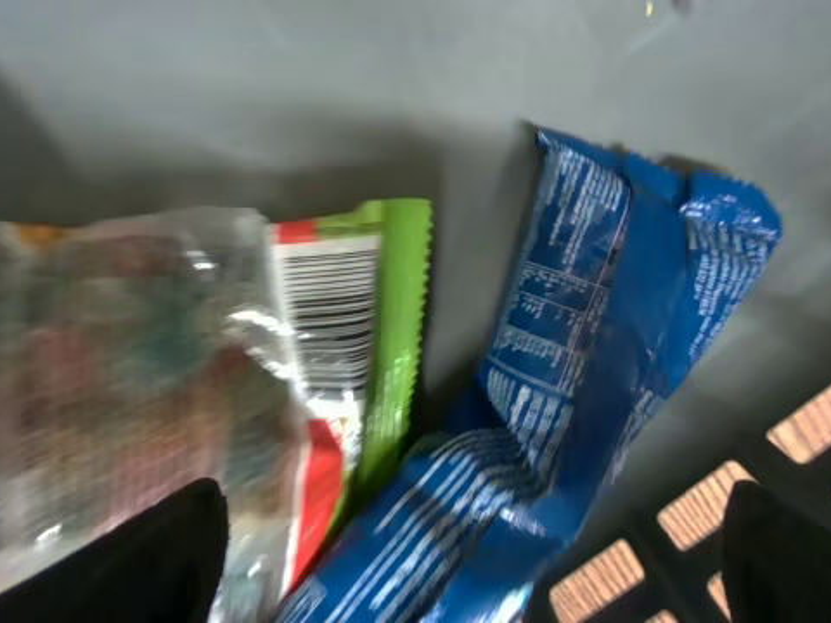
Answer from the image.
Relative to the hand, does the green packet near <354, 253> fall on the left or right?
Left
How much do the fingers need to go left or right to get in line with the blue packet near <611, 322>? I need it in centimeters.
3.1 cm right
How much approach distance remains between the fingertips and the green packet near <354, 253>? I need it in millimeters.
Around 37 mm
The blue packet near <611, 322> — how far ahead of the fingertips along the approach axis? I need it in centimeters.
Around 3.3 cm
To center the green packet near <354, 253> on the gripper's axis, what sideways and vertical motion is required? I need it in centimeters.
2.2 cm left, then 3.3 cm up
